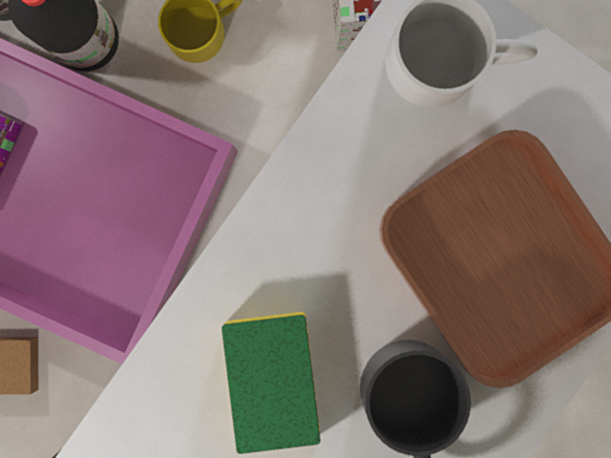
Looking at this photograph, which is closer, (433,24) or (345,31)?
(433,24)

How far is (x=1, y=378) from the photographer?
1.504 meters

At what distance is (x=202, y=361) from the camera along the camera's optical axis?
92.0 cm

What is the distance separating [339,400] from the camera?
3.019ft

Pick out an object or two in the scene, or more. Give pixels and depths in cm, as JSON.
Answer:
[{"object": "tray", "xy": [502, 258], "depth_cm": 91.8}]

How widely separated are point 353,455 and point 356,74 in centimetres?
29.9

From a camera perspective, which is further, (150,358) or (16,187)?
(16,187)

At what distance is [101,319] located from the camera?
154.7cm

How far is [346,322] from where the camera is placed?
0.920 m

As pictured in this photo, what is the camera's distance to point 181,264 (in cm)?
148.4

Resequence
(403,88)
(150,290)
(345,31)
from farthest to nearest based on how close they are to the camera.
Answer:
(150,290)
(345,31)
(403,88)

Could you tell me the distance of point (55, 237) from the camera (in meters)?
1.547

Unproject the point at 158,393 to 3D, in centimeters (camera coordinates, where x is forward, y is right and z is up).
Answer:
(92.0, -11.5, -12.9)

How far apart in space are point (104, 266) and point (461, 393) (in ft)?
2.580

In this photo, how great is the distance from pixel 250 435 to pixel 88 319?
0.709 m

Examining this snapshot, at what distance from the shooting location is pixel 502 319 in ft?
3.010

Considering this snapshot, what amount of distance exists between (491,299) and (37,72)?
0.845m

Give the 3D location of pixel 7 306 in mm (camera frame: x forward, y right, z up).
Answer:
(1430, -363, -95)
